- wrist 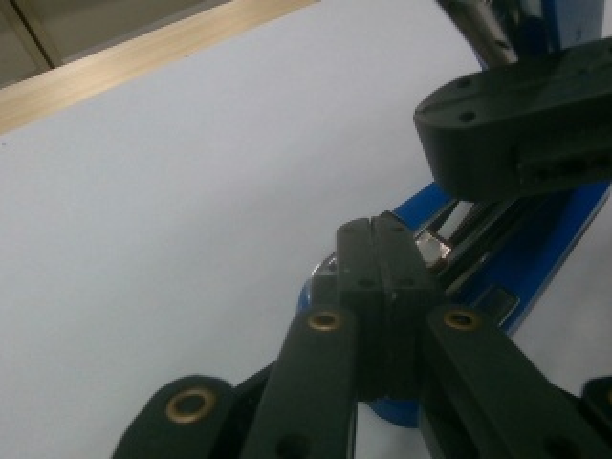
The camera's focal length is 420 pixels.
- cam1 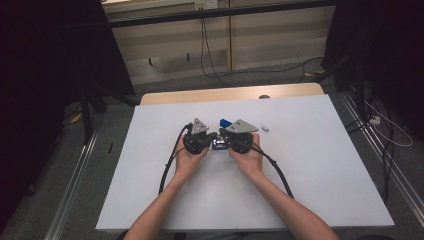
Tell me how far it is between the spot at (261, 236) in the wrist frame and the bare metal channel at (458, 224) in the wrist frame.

0.075 metres.

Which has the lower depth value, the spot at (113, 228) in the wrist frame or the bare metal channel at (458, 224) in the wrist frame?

The bare metal channel at (458, 224) in the wrist frame.

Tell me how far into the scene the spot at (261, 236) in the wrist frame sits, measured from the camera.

0.163 metres.

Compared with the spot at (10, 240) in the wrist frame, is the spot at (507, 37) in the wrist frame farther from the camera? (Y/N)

N.

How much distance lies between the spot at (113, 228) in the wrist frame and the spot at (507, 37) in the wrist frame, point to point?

0.155 metres.

